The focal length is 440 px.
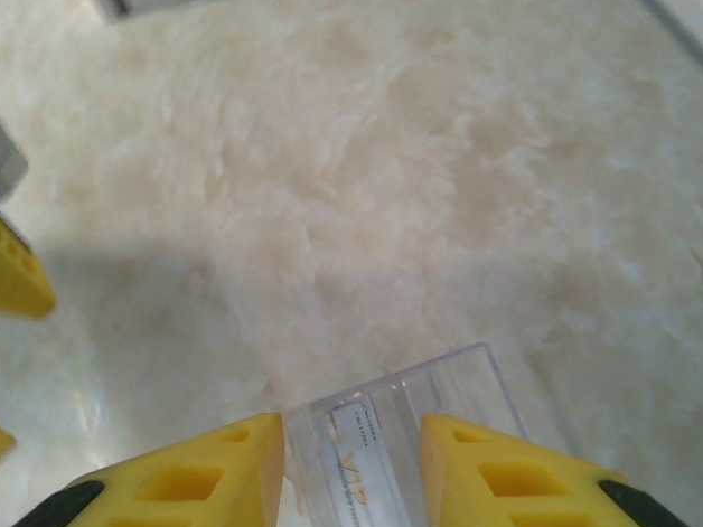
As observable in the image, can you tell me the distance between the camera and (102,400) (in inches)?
10.78

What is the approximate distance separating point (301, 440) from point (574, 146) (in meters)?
0.300

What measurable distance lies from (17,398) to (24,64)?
27.6 centimetres

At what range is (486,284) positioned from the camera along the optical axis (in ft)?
1.003

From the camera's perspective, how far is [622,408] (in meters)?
0.278

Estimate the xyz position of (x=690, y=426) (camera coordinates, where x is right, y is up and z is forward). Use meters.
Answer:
(0.214, -0.104, 0.275)

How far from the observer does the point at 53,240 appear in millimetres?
311

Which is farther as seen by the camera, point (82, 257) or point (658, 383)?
point (82, 257)

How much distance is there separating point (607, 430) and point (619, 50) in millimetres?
321

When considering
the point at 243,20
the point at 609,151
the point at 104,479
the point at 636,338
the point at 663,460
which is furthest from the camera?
the point at 243,20

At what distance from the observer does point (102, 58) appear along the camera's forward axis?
0.371 m

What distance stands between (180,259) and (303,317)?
3.82 inches

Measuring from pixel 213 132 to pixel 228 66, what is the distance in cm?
6.8

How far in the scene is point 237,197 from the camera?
0.327 meters

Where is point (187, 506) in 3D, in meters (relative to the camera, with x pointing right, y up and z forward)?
(-0.023, -0.034, 0.060)

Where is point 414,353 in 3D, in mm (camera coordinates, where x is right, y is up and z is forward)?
(41, -59, 288)

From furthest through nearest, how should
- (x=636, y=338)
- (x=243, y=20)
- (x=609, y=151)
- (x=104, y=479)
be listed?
(x=243, y=20) > (x=609, y=151) > (x=636, y=338) > (x=104, y=479)

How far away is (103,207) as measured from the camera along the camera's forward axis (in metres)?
0.321

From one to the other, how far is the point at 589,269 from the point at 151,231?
1.030 feet

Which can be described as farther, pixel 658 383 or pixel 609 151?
pixel 609 151

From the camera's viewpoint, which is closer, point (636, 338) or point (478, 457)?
point (478, 457)

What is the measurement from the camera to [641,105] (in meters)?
0.364

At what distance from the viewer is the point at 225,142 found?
34.3 centimetres
